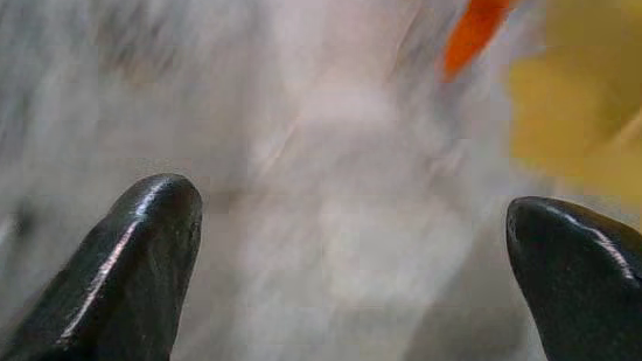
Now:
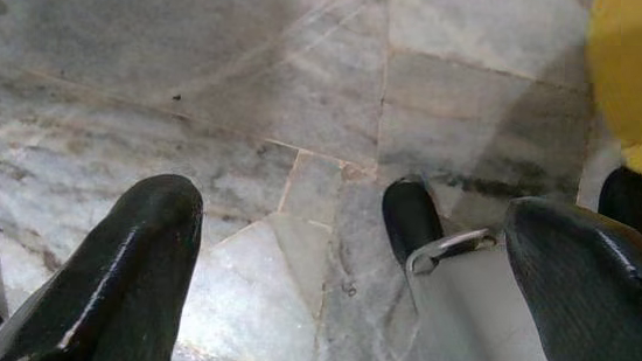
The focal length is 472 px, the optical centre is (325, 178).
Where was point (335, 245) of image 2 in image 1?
out of view
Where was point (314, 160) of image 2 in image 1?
out of view
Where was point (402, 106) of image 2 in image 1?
[355, 356]
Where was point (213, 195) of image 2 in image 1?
out of view
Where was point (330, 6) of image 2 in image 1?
[274, 269]
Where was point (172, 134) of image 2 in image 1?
out of view
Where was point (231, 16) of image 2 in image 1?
hidden
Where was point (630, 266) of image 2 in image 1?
on the gripper
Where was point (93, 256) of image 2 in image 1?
on the gripper
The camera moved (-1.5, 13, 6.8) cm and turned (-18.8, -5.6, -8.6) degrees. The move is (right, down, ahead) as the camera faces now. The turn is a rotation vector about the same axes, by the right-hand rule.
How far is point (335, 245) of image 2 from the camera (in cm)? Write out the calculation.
Same point in image 1: out of view, so can't triangulate
Depth ≈ 63.8 cm
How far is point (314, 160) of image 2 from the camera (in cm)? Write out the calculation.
Same point in image 1: out of view, so can't triangulate
Depth ≈ 64.3 cm
